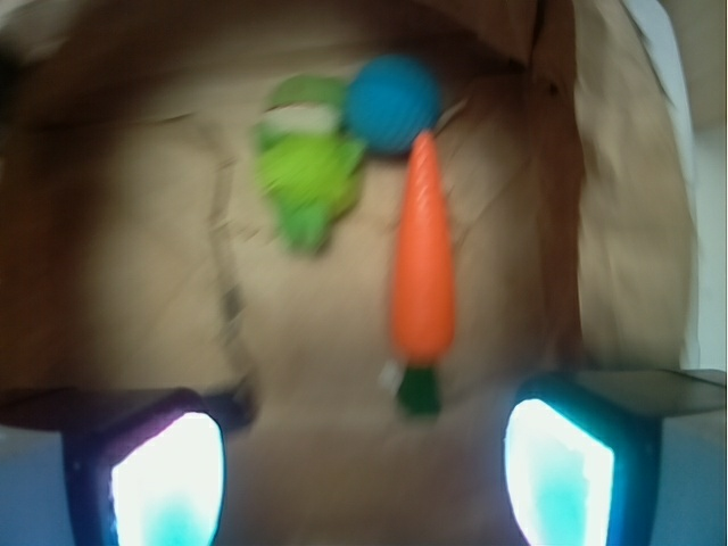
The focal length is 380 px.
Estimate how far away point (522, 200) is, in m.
0.181
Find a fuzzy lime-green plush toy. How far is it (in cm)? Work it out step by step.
Pixel: (309, 164)
Opposite edges: (257, 164), (360, 164)
Apparent size = 360 - 257 = 103 px
Real size ~ 4.4 cm
Distance from the camera = focal length * real size / apparent size = 380 * 4.4 / 103 = 16.2 cm
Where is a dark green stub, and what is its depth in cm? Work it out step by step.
Pixel: (418, 395)
Opposite edges: (419, 366), (419, 415)
Apparent size = 415 - 366 = 49 px
Real size ~ 2.5 cm
Distance from the camera = focal length * real size / apparent size = 380 * 2.5 / 49 = 19.4 cm
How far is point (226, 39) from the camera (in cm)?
16.9
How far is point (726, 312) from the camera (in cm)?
18.3
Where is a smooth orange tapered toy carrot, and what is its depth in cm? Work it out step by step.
Pixel: (423, 296)
Opposite edges: (423, 132), (423, 413)
Apparent size = 413 - 132 = 281 px
Real size ~ 13.2 cm
Distance from the camera = focal length * real size / apparent size = 380 * 13.2 / 281 = 17.9 cm
